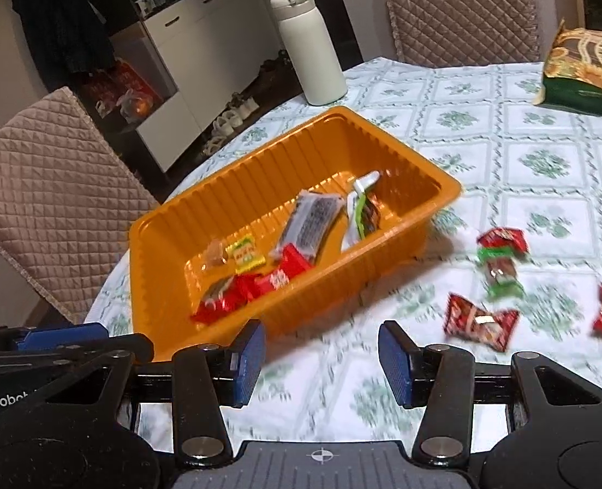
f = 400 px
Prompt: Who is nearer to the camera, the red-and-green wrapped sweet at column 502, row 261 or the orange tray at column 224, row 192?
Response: Depth-wise, of the red-and-green wrapped sweet at column 502, row 261 and the orange tray at column 224, row 192, the nearer is the red-and-green wrapped sweet.

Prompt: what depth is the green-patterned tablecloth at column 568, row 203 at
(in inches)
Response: The camera sees the green-patterned tablecloth at column 568, row 203 at a depth of 12.0 inches.

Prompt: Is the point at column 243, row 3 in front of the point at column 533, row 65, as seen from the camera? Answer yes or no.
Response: No.

